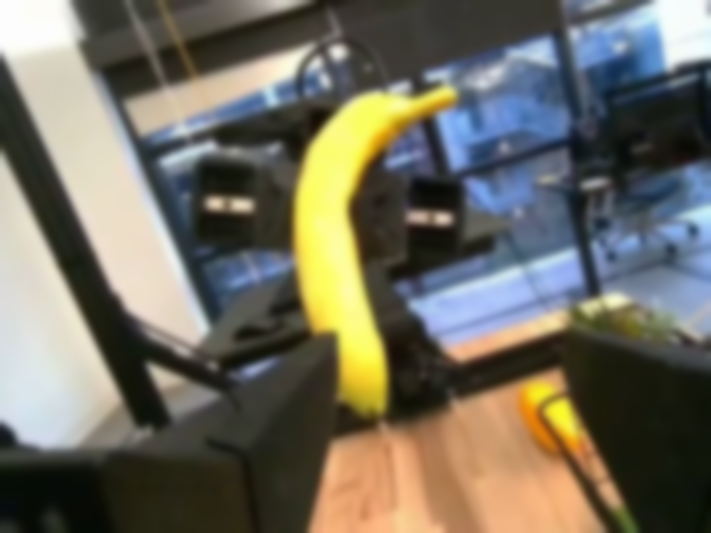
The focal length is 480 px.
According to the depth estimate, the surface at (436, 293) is 3.74 m from the camera.
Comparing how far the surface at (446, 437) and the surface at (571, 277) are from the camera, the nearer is the surface at (446, 437).
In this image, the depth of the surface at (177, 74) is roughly 3.42 m.
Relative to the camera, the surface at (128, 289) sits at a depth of 3.37 m.
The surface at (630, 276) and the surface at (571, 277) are 0.38 m apart.
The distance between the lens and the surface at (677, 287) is 2.55 m.
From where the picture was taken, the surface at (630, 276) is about 2.92 m away.
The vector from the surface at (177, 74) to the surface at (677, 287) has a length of 3.49 m.
